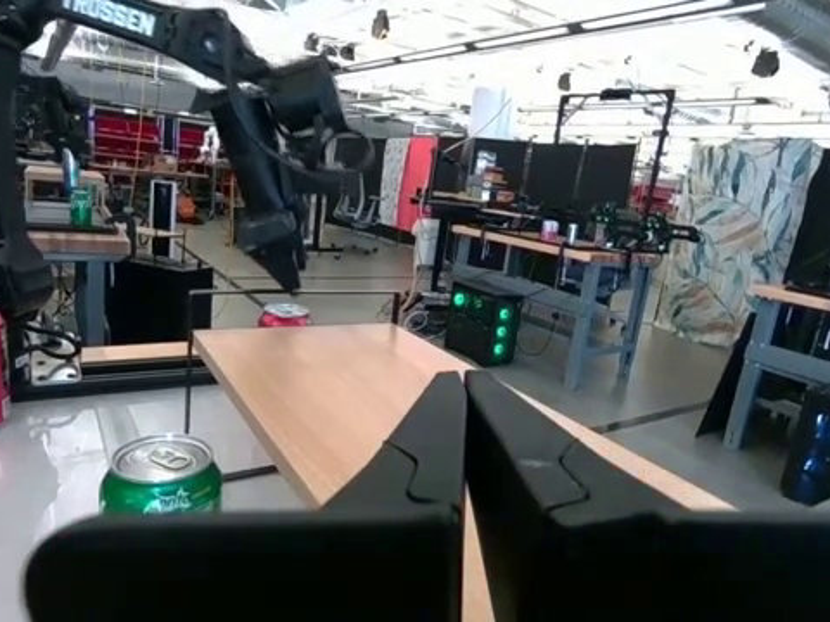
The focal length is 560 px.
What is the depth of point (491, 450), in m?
0.079
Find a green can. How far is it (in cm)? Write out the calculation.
Location: (163, 481)
Edge pixels: (108, 474), (220, 474)
Apparent size = 220 − 108 = 112 px
Real size ≈ 5.9 cm
Depth = focal length × real size ÷ apparent size = 560 × 5.9 ÷ 112 = 29.5 cm
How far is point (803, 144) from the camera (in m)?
5.355
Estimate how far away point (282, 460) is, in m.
0.288
